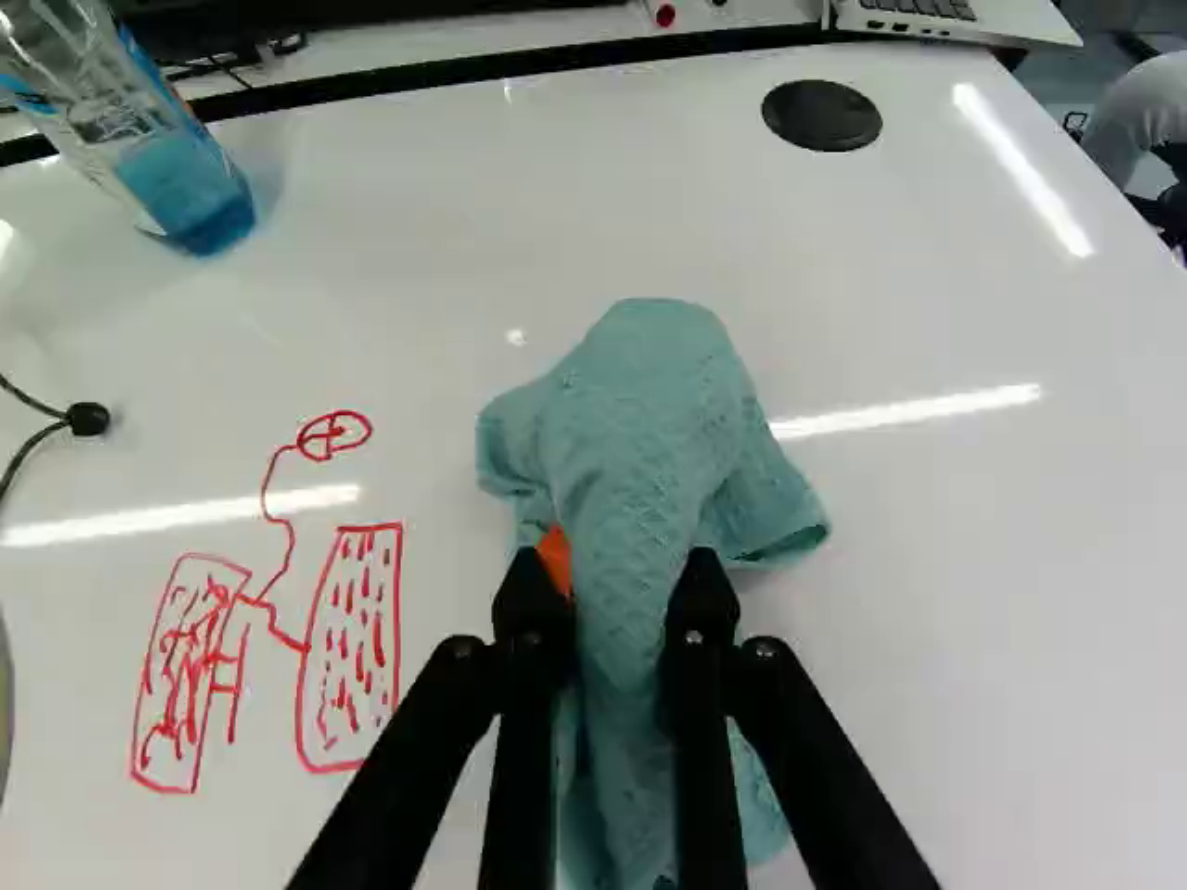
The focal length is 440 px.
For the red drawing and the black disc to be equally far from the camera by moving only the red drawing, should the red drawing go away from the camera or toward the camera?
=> away from the camera
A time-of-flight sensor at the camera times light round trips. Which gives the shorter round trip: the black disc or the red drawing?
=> the red drawing
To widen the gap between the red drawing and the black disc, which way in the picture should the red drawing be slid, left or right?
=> left
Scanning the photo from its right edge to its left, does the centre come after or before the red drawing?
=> before
